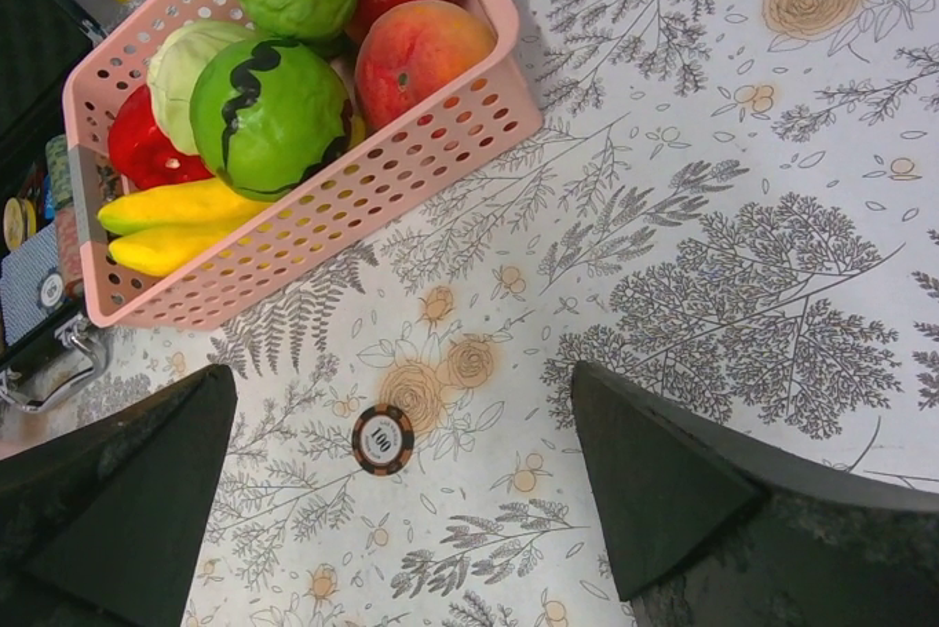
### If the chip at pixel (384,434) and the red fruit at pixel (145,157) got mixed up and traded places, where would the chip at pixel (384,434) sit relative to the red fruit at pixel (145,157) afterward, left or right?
Left

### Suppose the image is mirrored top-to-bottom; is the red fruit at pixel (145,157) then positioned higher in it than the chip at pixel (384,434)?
No

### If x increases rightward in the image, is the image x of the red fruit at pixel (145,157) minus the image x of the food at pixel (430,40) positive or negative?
Negative

